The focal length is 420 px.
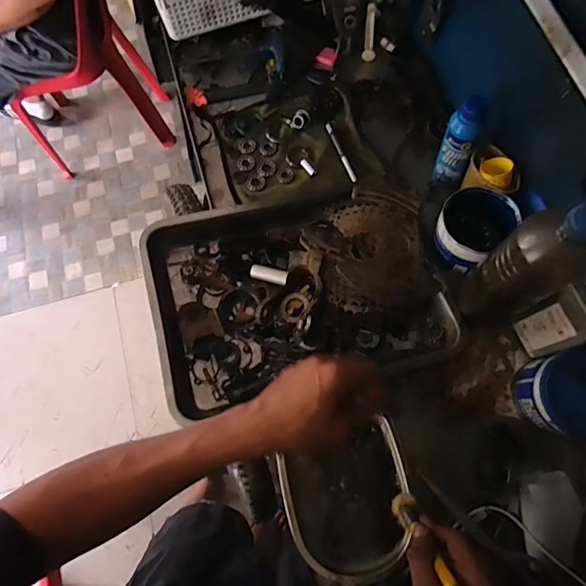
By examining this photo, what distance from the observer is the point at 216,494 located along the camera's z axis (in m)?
1.25

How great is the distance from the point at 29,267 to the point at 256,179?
128.9cm

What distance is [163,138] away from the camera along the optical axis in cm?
172.8

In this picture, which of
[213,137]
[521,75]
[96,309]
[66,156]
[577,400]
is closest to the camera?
[577,400]

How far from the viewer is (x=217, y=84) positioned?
764mm

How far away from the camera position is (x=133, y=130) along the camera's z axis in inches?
71.21

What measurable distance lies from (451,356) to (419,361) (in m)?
0.04

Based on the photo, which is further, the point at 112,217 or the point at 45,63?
the point at 112,217

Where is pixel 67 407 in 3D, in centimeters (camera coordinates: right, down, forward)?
(-77.2, 39.3, 142.9)

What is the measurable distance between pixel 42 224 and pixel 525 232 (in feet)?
5.70

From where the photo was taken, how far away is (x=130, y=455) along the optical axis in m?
0.37

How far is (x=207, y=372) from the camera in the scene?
1.817 ft

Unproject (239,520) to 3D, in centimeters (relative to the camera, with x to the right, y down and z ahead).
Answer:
(-11.1, 47.2, 86.2)

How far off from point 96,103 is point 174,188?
1231 mm

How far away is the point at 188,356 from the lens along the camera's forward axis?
1.831 ft

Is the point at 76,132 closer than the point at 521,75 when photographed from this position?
No

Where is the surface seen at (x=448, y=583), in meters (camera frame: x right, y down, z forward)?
(0.138, 0.259, 0.369)

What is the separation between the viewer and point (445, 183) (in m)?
0.67

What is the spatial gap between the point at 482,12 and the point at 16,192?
176.0cm

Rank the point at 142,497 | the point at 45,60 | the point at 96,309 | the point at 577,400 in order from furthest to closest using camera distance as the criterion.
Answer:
the point at 96,309 → the point at 45,60 → the point at 577,400 → the point at 142,497

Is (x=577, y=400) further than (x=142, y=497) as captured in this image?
Yes

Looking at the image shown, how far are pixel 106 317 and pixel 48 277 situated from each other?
0.28 m

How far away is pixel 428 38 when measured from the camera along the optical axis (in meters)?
0.69
